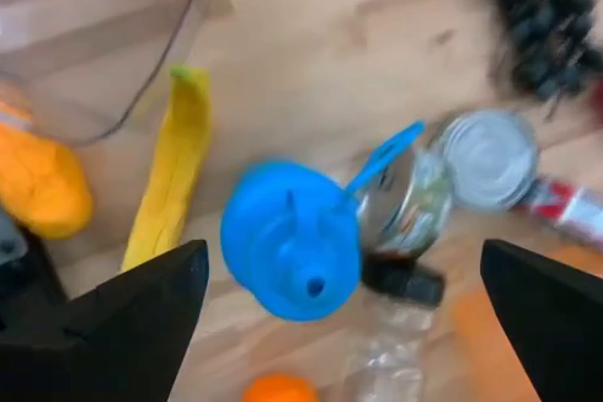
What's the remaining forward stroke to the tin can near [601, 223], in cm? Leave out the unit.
17.5
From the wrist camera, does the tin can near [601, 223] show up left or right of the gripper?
right
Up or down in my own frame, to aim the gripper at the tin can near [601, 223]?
down
